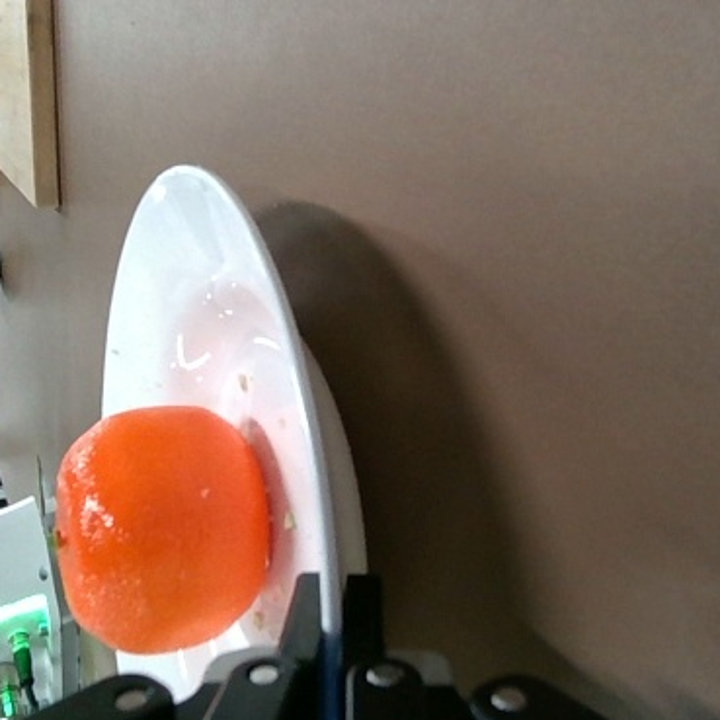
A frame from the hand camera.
[request] What's the actual width across the orange?
(A) 16in (B) 4in (C) 2in (D) 8in
[reply] C
[request] what is distance of the plate to the camera
(A) 10in (B) 14in
[reply] A
[request] Estimate the camera's range to the orange.
(A) 12in (B) 5in (C) 8in
[reply] C
[request] What distance separates the orange at pixel (x=164, y=527) from the plate at pixel (x=205, y=295)?
(A) 3in (B) 7in
[reply] A
